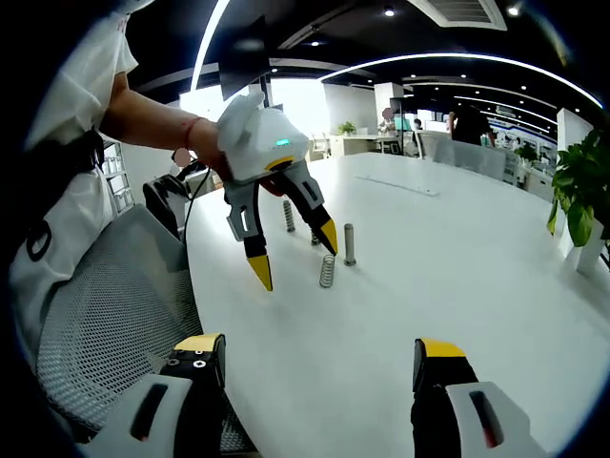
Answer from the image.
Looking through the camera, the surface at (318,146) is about 424.0 centimeters away.
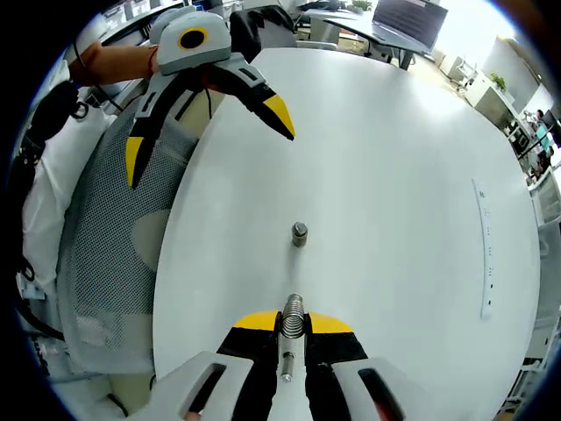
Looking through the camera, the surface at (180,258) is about 22.5 centimeters away.
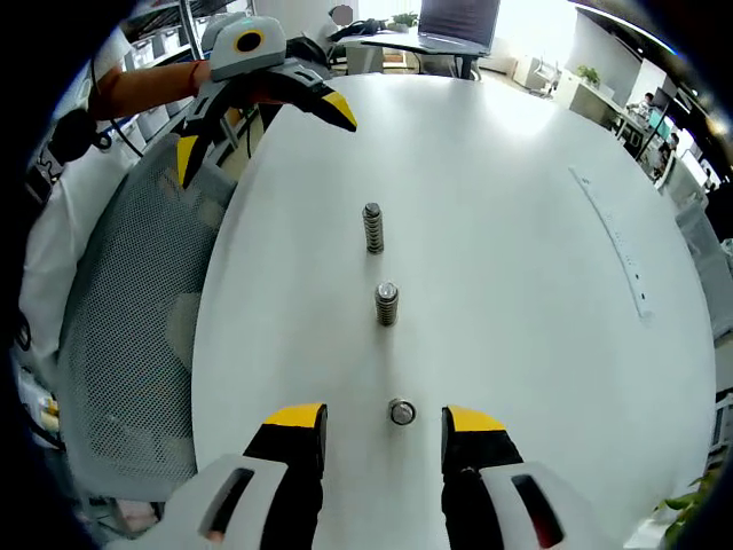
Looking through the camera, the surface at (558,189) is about 27.4 centimeters away.
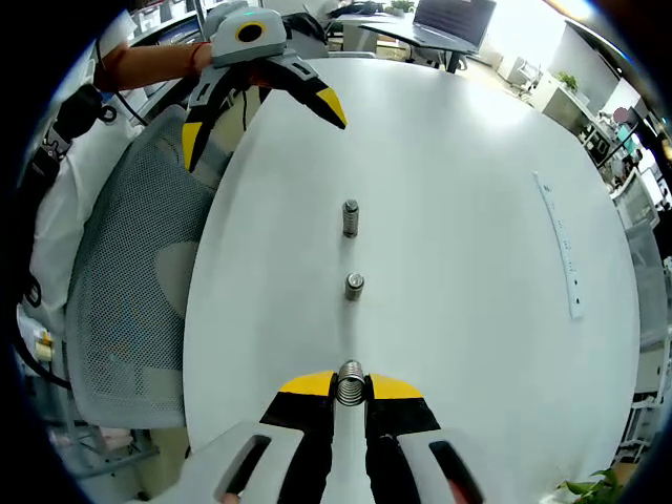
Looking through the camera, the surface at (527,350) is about 20.7 centimeters away.
